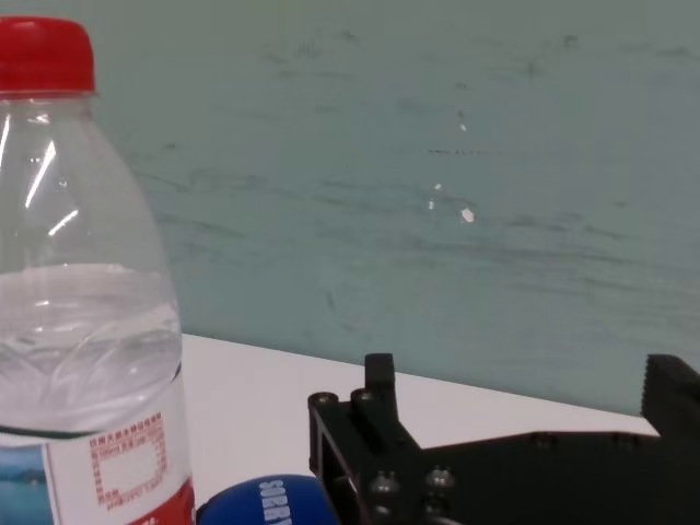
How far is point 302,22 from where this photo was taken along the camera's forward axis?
0.461 m

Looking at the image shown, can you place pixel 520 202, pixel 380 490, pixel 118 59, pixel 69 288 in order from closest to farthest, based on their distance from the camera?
pixel 380 490
pixel 69 288
pixel 520 202
pixel 118 59

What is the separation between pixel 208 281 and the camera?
0.560 meters

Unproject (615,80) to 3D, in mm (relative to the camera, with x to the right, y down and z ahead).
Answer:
(148, -111, 387)

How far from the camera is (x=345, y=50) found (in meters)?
0.453

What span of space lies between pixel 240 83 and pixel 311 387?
0.231m

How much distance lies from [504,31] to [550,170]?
89mm

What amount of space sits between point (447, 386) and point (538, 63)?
22.5 centimetres

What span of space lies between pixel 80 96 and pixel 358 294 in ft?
1.115

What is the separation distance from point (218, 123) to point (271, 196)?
7.0 centimetres

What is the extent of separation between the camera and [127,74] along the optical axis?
538mm

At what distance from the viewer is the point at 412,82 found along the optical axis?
438 mm

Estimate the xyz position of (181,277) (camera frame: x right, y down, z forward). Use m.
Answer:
(-0.154, 0.005, 0.572)

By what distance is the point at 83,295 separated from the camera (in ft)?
0.567

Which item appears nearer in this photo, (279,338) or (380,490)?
(380,490)

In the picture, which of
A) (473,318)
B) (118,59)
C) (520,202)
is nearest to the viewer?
(520,202)

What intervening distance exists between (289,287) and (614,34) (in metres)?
0.288

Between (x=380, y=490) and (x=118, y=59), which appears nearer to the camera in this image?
(x=380, y=490)

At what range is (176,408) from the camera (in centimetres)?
20.1

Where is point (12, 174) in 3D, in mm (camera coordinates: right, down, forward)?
(-87, -24, 168)

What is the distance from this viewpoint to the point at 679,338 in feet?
1.347

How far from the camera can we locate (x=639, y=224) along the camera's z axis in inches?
15.83

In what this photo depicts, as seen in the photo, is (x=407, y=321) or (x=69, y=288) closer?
(x=69, y=288)
